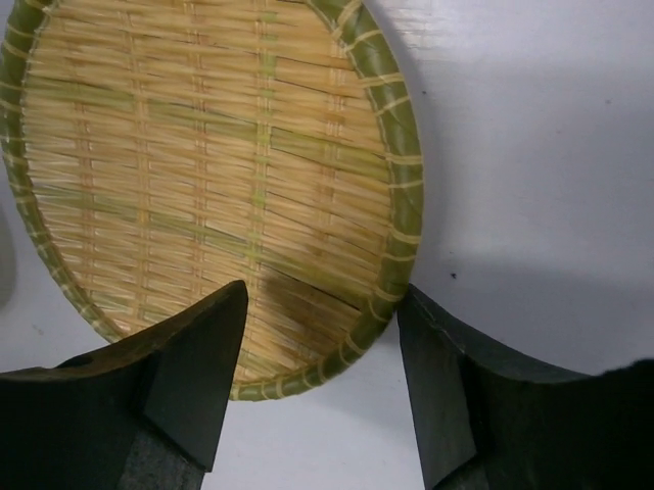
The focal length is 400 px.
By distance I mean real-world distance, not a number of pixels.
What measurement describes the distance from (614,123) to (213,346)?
0.13m

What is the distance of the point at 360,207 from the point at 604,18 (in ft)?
0.26

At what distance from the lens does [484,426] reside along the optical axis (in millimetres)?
64

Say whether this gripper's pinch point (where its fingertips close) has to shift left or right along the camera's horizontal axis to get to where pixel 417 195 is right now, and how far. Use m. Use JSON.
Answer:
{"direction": "right", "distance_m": 0.028}

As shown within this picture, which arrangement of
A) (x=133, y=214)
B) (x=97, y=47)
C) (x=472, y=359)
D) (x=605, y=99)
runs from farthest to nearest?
(x=133, y=214)
(x=97, y=47)
(x=605, y=99)
(x=472, y=359)

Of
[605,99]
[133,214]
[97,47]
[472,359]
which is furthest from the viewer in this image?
[133,214]

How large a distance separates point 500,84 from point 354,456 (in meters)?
0.16

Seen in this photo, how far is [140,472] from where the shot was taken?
7.7 cm

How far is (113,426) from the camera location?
6.5 cm

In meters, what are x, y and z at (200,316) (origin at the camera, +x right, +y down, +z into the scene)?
(-0.036, 0.020, 0.106)

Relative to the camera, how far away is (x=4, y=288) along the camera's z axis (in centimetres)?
22.9

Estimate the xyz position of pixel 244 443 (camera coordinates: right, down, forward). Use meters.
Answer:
(-0.046, 0.101, 0.200)

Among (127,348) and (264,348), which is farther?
(264,348)

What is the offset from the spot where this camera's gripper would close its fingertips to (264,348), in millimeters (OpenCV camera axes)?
(-23, 23, 9)

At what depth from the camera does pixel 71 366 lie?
0.243 ft

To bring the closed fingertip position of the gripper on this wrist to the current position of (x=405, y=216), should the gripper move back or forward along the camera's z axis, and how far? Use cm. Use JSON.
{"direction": "back", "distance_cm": 3.5}

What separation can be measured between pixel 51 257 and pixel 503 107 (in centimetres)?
19.3

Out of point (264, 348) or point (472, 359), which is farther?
point (264, 348)

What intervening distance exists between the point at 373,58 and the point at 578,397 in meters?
0.09

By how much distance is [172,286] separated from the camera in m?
0.17

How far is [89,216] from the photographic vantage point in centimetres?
17.0

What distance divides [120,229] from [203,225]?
0.04 meters

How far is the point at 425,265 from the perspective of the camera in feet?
0.45

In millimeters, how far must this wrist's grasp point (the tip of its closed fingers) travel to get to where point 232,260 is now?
36

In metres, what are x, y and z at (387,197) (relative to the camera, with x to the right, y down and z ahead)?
(0.015, -0.013, 0.119)

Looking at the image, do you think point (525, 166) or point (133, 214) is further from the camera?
point (133, 214)

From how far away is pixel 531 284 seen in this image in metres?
0.13
